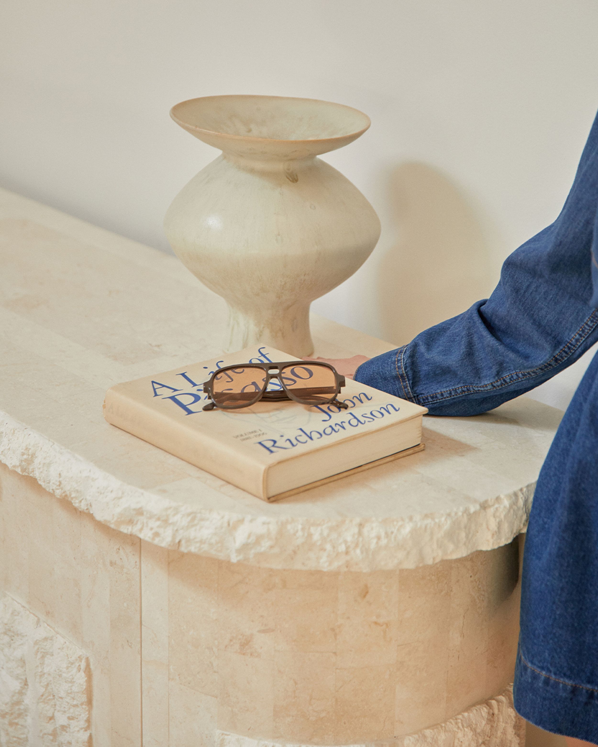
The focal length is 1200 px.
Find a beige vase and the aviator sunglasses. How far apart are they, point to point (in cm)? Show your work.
Beige vase: pixel (270, 212), depth ≈ 129.4 cm
Aviator sunglasses: pixel (282, 378), depth ≈ 117.7 cm
Gap across the image ≈ 18.1 cm
Depth gap = 129.4 − 117.7 = 11.7 cm
Total distance = √(gap across the image² + depth gap²) = √(18.1² + 11.7²) = 21.6 cm
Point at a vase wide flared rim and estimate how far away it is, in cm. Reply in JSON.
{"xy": [270, 125], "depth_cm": 140.3}
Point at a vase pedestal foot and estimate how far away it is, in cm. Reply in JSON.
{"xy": [271, 329], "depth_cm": 138.0}
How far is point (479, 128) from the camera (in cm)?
141.0
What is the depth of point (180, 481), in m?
1.118
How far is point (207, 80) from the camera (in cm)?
172.7
